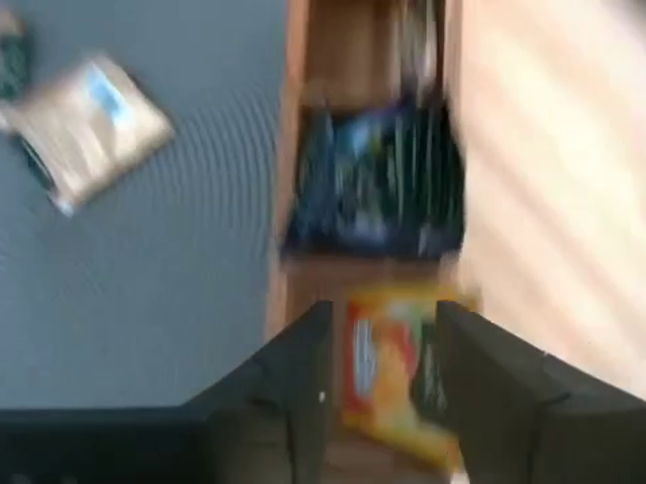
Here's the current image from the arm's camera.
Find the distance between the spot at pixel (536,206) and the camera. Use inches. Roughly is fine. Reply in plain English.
The spot at pixel (536,206) lies at roughly 9 in from the camera.
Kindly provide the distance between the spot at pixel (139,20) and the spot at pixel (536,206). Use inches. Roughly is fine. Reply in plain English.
The straight-line distance between the spot at pixel (139,20) and the spot at pixel (536,206) is 10 in.
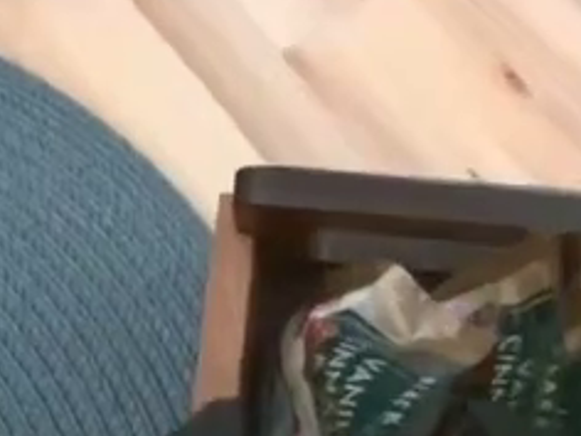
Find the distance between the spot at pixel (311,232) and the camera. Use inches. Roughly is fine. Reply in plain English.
The spot at pixel (311,232) lies at roughly 6 in from the camera.
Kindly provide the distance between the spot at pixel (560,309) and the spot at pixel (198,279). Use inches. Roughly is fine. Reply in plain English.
The straight-line distance between the spot at pixel (560,309) and the spot at pixel (198,279) is 4 in.
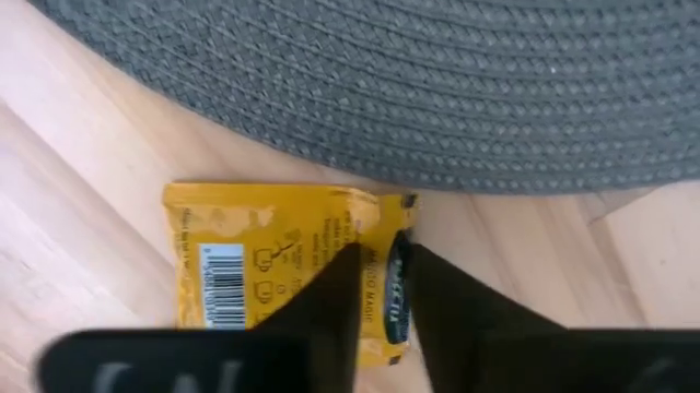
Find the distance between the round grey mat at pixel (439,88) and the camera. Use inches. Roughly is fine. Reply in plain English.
The round grey mat at pixel (439,88) lies at roughly 3 in from the camera.
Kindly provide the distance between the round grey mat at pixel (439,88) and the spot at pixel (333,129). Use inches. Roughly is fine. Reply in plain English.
The straight-line distance between the round grey mat at pixel (439,88) and the spot at pixel (333,129) is 1 in.
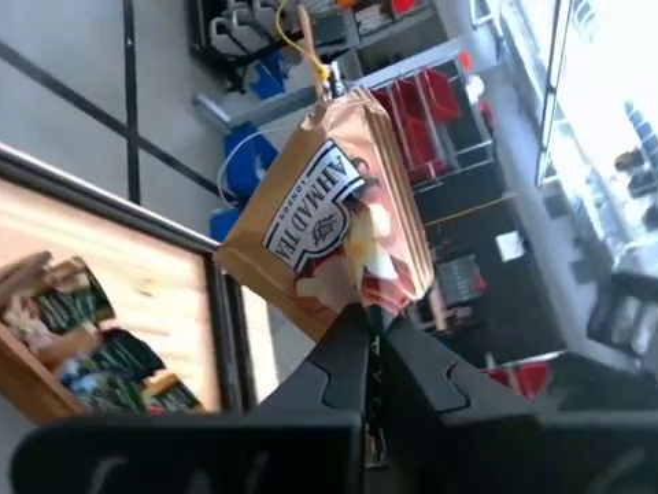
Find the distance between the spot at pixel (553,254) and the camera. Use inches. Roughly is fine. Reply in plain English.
The spot at pixel (553,254) lies at roughly 171 in from the camera.
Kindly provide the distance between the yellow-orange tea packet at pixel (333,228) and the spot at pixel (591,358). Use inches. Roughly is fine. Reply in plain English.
The straight-line distance between the yellow-orange tea packet at pixel (333,228) and the spot at pixel (591,358) is 5 in.
